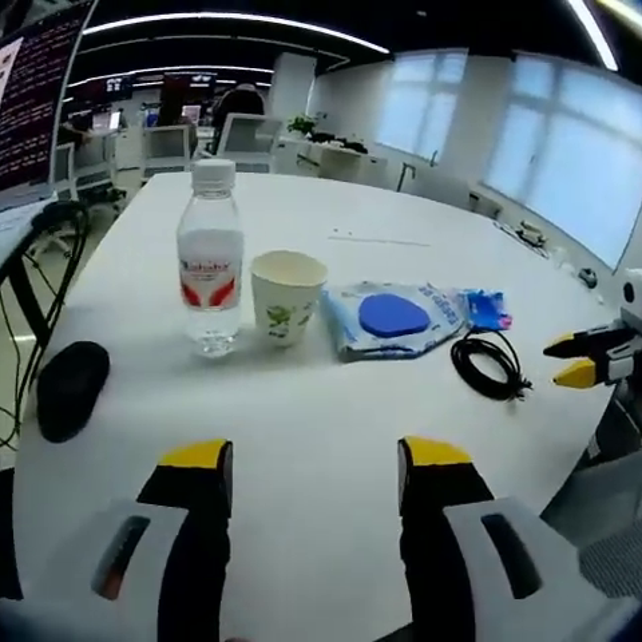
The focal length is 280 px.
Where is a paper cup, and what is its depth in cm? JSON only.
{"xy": [288, 298], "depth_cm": 24.6}
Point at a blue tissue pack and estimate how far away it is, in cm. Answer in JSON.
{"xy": [488, 308], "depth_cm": 44.2}
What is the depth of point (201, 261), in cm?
19.2
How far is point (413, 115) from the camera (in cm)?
305.9
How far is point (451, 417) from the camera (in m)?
0.256
